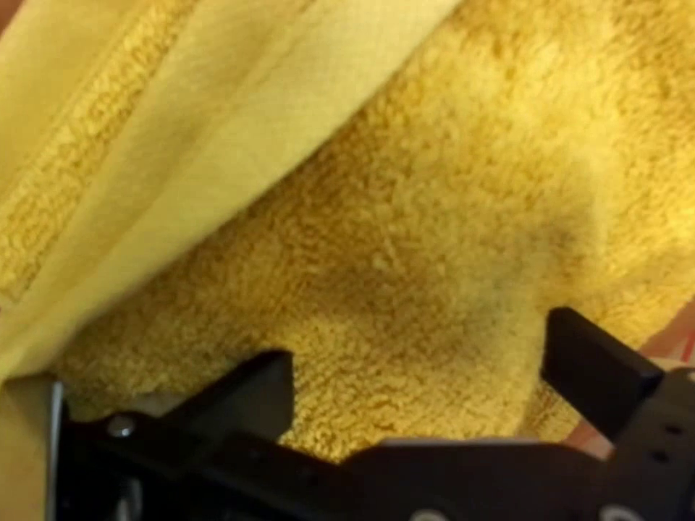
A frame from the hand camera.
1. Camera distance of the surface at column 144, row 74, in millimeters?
It's about 106 millimeters away.
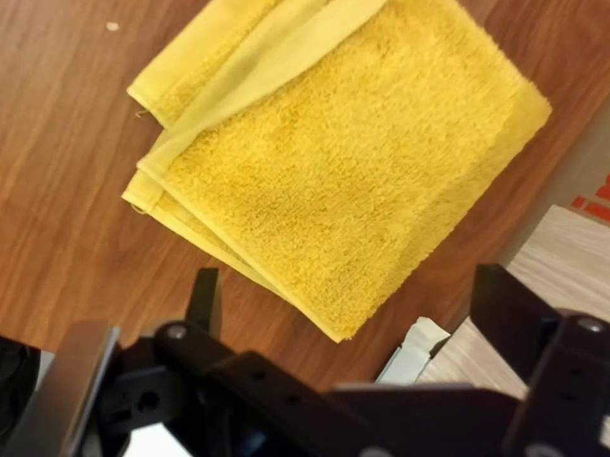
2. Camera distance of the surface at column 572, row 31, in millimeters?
It's about 275 millimeters away.
